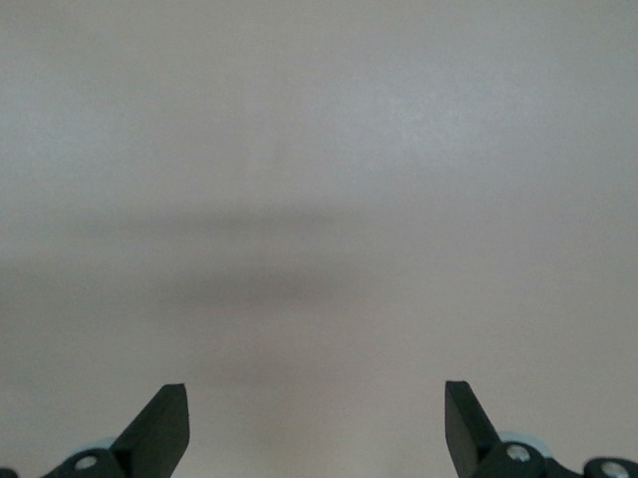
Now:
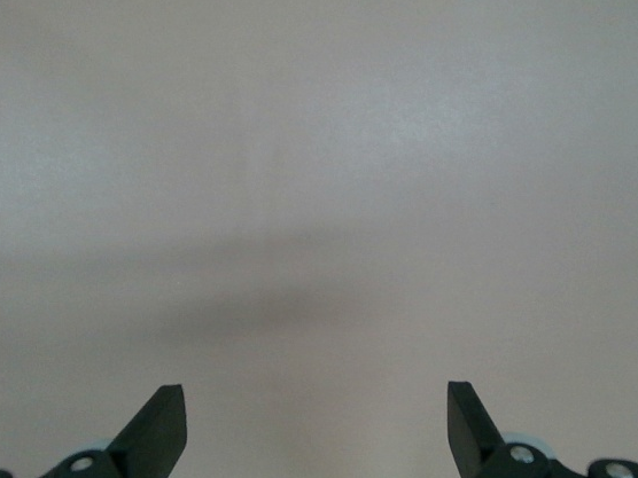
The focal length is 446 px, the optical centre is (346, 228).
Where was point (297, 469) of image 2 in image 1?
[288, 455]
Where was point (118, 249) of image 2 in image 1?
[117, 233]
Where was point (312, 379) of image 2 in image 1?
[306, 369]
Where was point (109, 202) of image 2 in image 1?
[109, 185]
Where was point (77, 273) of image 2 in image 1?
[76, 255]
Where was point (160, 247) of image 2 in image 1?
[159, 232]
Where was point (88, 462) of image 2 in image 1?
on the gripper
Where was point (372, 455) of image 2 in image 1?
[362, 445]
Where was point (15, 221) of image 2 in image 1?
[14, 201]
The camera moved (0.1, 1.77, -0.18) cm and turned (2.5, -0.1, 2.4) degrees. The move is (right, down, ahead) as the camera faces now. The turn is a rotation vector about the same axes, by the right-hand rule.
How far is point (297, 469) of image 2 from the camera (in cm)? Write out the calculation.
Same point in image 1: (288, 455)
Lens distortion: small
Without the rotation = (288, 455) rotated by (-2.5, 0.1, -2.4) degrees = (298, 482)
Disparity in y = 482 - 469 = 13 px
Pixels from centre = 482 - 228 = 254 px
Depth = (focal length × move down - pixels from centre × move ahead) / disparity = (446 × 1.77 - 254 × (-0.18)) / 13 = (789.42 - (-45.72)) / 13 = 835.14 / 13 = 64.2 cm
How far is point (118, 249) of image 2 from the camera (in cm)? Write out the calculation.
Same point in image 1: (117, 233)
Lens distortion: small
Without the rotation = (117, 233) rotated by (-2.5, 0.1, -2.4) degrees = (118, 262)
Disparity in y = 262 - 249 = 13 px
Pixels from centre = 262 - 228 = 34 px
Depth = (focal length × move down - pixels from centre × move ahead) / disparity = (446 × 1.77 - 34 × (-0.18)) / 13 = (789.42 - (-6.12)) / 13 = 795.54 / 13 = 61.2 cm
